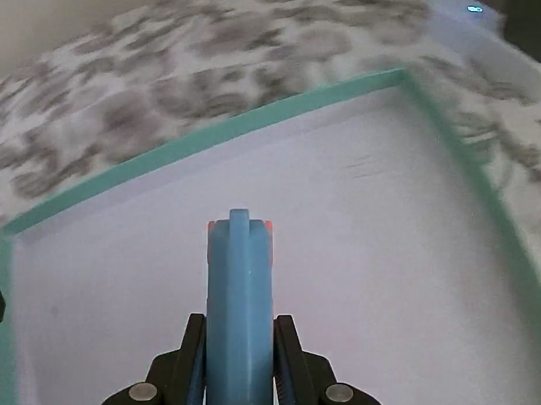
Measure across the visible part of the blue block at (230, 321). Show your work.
True size ~ 1.9 cm
Opposite edges: (206, 321), (272, 321)
Apparent size = 272 - 206 = 66 px
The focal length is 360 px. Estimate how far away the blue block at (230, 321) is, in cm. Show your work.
Distance = focal length * true size / apparent size = 360 * 1.9 / 66 = 10.4 cm
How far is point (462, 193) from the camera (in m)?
0.167
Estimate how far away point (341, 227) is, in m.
0.182
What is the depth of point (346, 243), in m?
0.178
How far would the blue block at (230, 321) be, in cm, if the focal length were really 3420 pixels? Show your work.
Distance = focal length * true size / apparent size = 3420 * 1.9 / 66 = 98.5 cm
